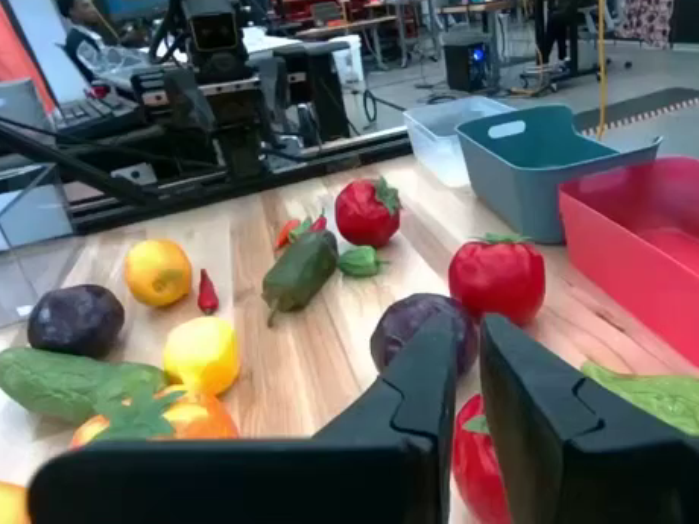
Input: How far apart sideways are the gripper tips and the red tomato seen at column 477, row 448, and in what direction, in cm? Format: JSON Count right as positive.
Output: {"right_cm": 1.2}
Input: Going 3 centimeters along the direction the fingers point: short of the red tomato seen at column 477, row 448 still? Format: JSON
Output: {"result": true}
